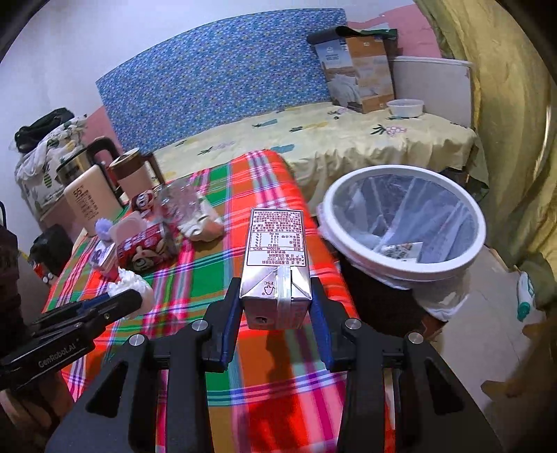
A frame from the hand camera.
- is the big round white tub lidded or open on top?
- It's open on top.
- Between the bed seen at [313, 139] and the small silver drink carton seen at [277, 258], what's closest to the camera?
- The small silver drink carton
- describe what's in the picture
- Black gripper fingers reach in around a silver carton over a table with a red and green striped cloth, with assorted items on the left, a round white tub on the right and a bed behind.
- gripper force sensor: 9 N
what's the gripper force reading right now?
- The gripper force reads 9 N.
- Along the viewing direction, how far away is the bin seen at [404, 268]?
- Around 17.5 centimeters
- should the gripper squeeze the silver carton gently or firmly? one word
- Gently
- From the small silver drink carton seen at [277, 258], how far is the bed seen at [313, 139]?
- Around 73.6 centimeters
